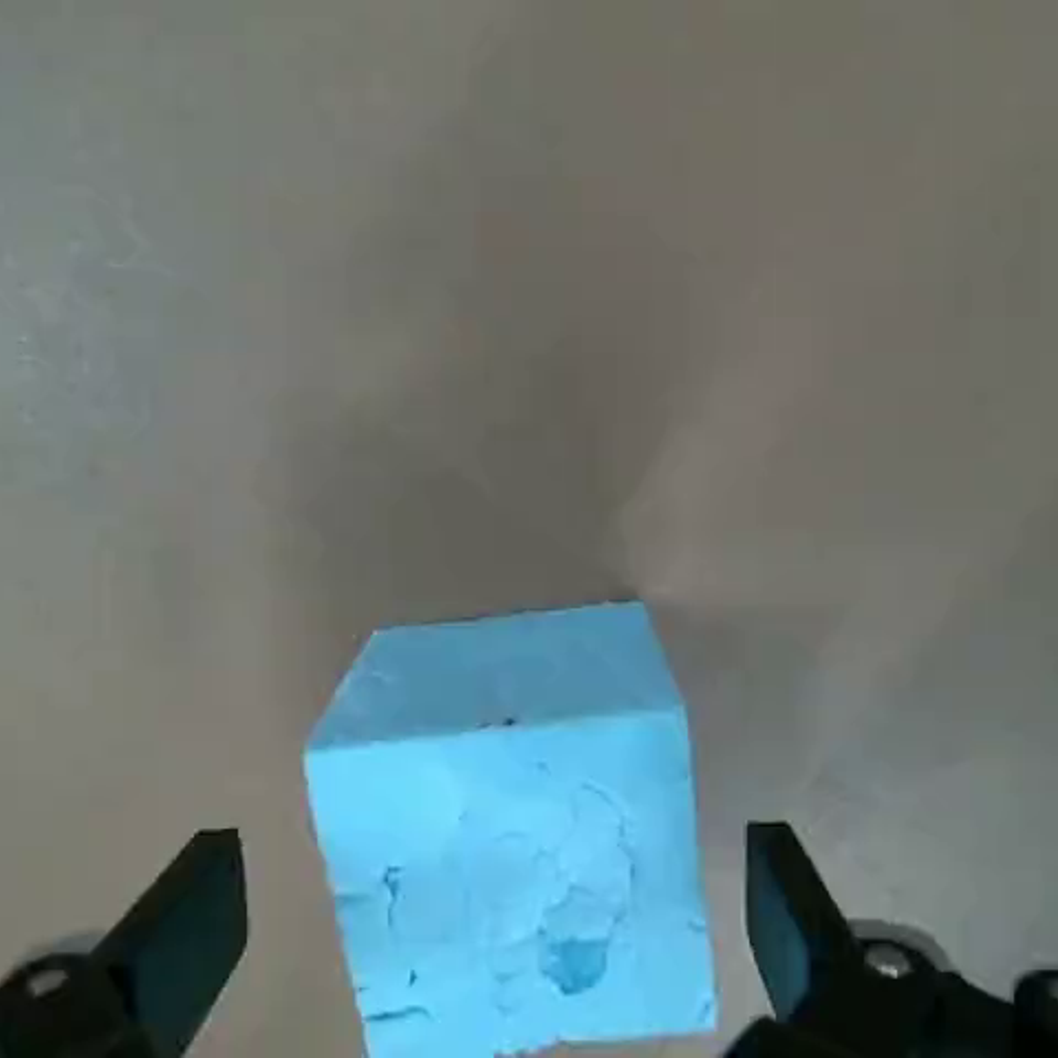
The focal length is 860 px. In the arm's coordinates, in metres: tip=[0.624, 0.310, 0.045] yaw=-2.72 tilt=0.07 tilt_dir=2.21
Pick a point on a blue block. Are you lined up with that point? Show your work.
Blue block: at (516, 880)
Spot straight below the gripper: (502, 831)
Offset right in the image ~ 0.003 m
Offset up in the image ~ 0.004 m
Image right, in the arm's axes = (cos(yaw), sin(yaw)) = (cos(-2.72), sin(-2.72)) = (-0.912, -0.409)
Image up, in the arm's axes = (-sin(yaw), cos(yaw)) = (0.409, -0.912)
Move = offset right * image right + offset up * image up = 0.003 * (-0.912, -0.409) + 0.004 * (0.409, -0.912) = (-0.001, -0.005) m
Goal = tip + move = (0.624, 0.310) + (-0.001, -0.005) = (0.623, 0.305) m
Length of the move = sqrt((-0.001)**2 + (-0.005)**2) = 0.005 m
Lined up (within 0.02 m)? 0.005 < 0.02, so yes
